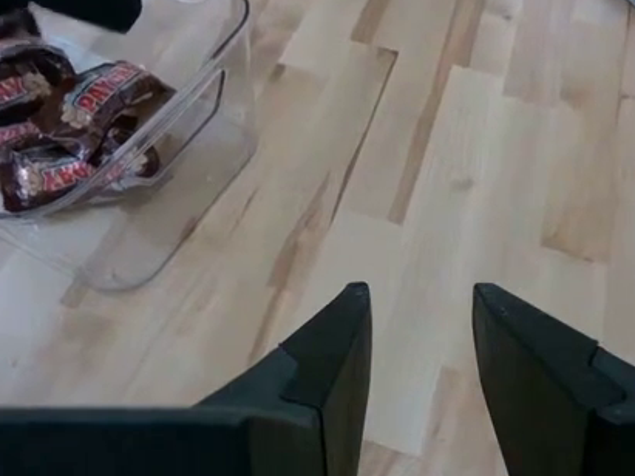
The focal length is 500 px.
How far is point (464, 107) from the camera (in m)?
0.38
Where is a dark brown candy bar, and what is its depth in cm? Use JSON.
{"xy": [118, 88], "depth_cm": 32.1}
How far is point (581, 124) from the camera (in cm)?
37.4
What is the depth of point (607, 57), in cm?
41.3
